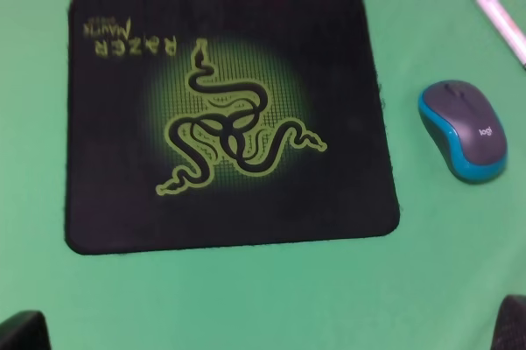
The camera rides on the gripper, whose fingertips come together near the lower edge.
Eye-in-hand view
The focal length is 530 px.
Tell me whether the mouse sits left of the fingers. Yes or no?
no
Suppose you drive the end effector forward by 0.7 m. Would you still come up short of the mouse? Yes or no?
no
